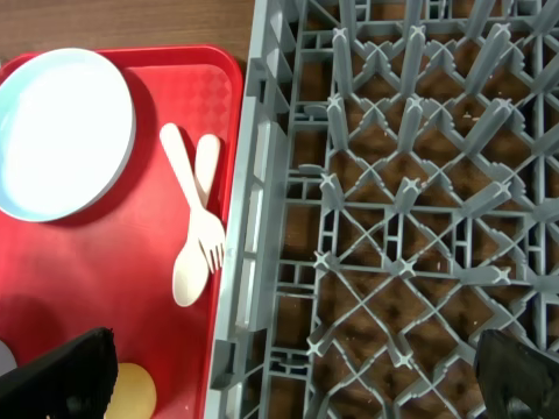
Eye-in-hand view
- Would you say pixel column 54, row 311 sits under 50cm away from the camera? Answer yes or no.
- Yes.
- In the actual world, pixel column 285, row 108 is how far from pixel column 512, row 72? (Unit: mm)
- Around 193mm.
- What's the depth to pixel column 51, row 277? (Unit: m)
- Around 0.382m.
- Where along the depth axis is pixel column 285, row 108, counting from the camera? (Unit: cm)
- Around 32.5cm.
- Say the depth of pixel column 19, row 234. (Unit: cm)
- Around 40.1cm.
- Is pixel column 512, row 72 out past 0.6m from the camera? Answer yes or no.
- No.
